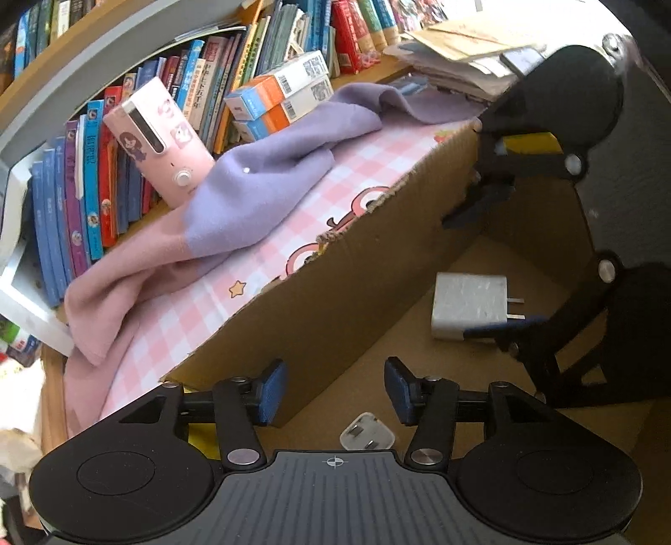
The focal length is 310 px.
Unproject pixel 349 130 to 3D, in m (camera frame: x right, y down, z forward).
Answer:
(0.015, -0.197, 0.353)

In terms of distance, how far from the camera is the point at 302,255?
0.303 m

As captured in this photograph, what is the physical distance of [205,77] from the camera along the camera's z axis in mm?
329

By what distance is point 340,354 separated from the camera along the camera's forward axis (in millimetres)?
204

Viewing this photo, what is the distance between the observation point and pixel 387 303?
204 millimetres

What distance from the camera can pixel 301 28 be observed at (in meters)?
0.355

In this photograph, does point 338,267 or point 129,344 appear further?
point 129,344

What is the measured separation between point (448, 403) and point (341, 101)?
406 mm

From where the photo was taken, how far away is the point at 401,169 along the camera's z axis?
1.089 feet

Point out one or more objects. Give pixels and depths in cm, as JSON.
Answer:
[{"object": "small white plug", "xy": [367, 436], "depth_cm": 16.6}, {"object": "pink checked tablecloth", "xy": [234, 285], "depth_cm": 30.9}, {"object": "brown cardboard box", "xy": [335, 293], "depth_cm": 16.4}]

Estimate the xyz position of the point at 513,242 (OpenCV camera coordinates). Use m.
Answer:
(0.142, -0.038, 0.222)

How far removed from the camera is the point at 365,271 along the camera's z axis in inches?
6.67

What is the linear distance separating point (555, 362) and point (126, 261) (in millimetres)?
360

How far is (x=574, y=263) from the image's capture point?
0.176 m

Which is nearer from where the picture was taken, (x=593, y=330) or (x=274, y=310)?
(x=274, y=310)

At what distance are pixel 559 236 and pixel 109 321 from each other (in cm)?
42.1

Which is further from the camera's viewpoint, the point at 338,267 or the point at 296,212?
the point at 296,212

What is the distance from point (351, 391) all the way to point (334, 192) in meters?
0.223
